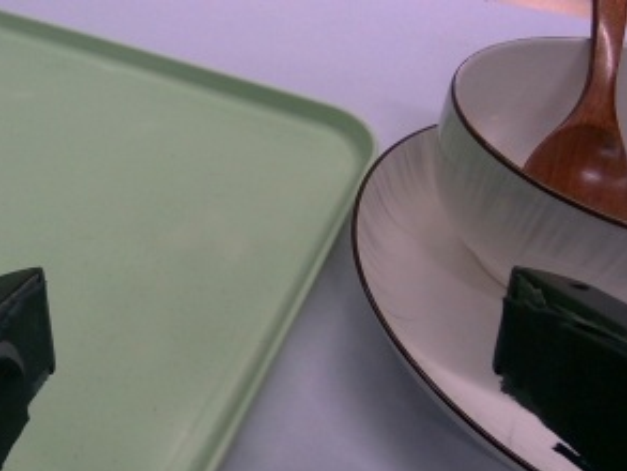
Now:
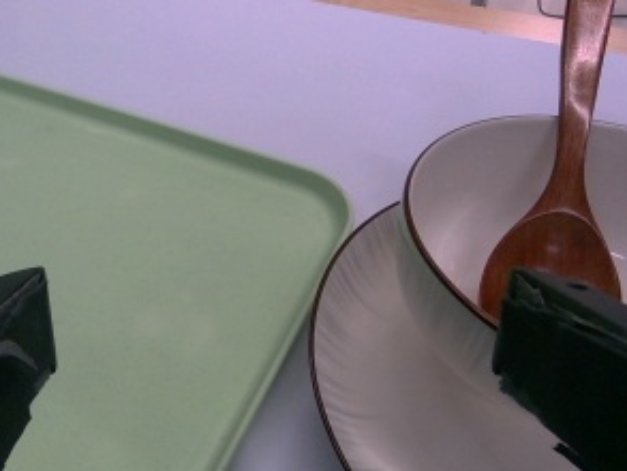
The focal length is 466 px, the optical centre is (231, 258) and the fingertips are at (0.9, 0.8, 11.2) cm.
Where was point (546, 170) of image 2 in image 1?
[579, 86]
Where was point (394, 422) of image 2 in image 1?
[437, 323]
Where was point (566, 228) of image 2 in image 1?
[594, 140]
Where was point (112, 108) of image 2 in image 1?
[126, 45]
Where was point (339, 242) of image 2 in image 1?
[366, 167]
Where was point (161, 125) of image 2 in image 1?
[178, 62]
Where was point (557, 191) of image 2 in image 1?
[591, 104]
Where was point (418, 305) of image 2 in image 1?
[465, 196]
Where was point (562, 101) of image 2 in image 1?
[594, 24]
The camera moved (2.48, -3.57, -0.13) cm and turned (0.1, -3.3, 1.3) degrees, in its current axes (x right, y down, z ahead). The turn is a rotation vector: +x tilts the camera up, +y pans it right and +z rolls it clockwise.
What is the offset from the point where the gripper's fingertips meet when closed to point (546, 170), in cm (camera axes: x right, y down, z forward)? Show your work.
Match in image 1: (579, 86)
Lens distortion: small
Corrected for the turn = (579, 86) rotated by (-0.1, 3.3, -1.3) degrees = (618, 70)
Shift in y = 70 - 170 = -100 px
Pixels from centre = 70 - 258 = -188 px
Depth = (focal length × move down - pixels from centre × move ahead) / shift = (466 × (-3.57) - (-188) × (-0.13)) / (-100) = (-1663.62 - 24.44) / (-100) = -1688.06 / (-100) = 16.9 cm
Right of the camera = (x - centre x) × depth / focal length = (546 - 231) × 16.9 / 466 = 11.4 cm
Down from the camera = (y - centre y) × depth / focal length = (170 - 258) × 16.9 / 466 = -3.2 cm
From the fingertips = (right, down, depth) - fingertips = (11.4, -3.2, 16.9) - (0.9, 0.8, 11.2) = (10.5, -4.0, 5.7) cm
If I closed now, would that point be between the fingertips? no
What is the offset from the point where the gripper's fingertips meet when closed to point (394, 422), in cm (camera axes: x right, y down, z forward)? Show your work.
Match in image 1: (437, 323)
Lens distortion: small
Corrected for the turn = (437, 323) rotated by (-0.1, 3.3, -1.3) degrees = (472, 321)
Shift in y = 321 - 422 = -101 px
Pixels from centre = 321 - 258 = 63 px
Depth = (focal length × move down - pixels from centre × move ahead) / shift = (466 × (-3.57) - 63 × (-0.13)) / (-101) = (-1663.62 - (-8.19)) / (-101) = -1655.43 / (-101) = 16.4 cm
Right of the camera = (x - centre x) × depth / focal length = (394 - 231) × 16.4 / 466 = 5.7 cm
Down from the camera = (y - centre y) × depth / focal length = (422 - 258) × 16.4 / 466 = 5.8 cm
From the fingertips = (right, down, depth) - fingertips = (5.7, 5.8, 16.4) - (0.9, 0.8, 11.2) = (4.8, 5.0, 5.2) cm
If I closed now, would that point be between the fingertips? no
